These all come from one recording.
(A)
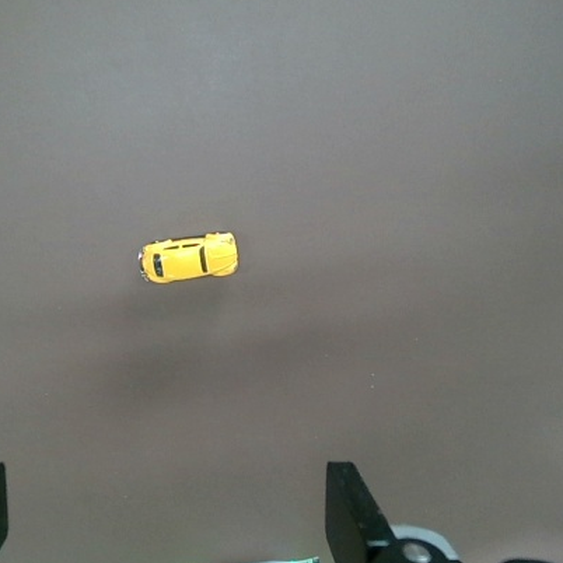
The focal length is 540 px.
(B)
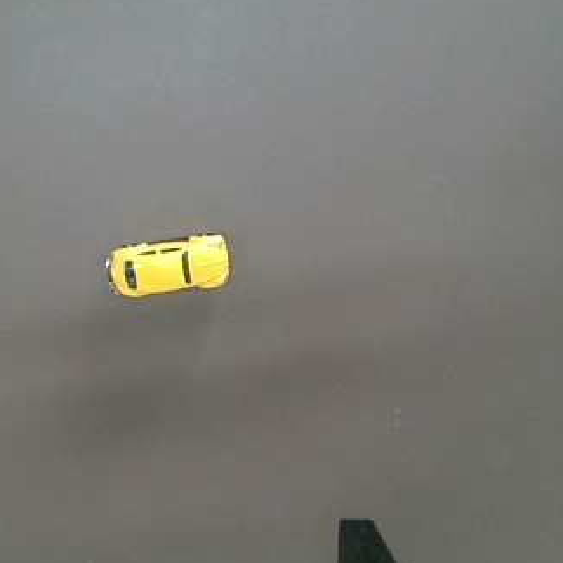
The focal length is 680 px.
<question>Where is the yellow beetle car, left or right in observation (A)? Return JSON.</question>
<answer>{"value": "left"}</answer>
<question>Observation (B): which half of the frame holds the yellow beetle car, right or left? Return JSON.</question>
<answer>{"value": "left"}</answer>
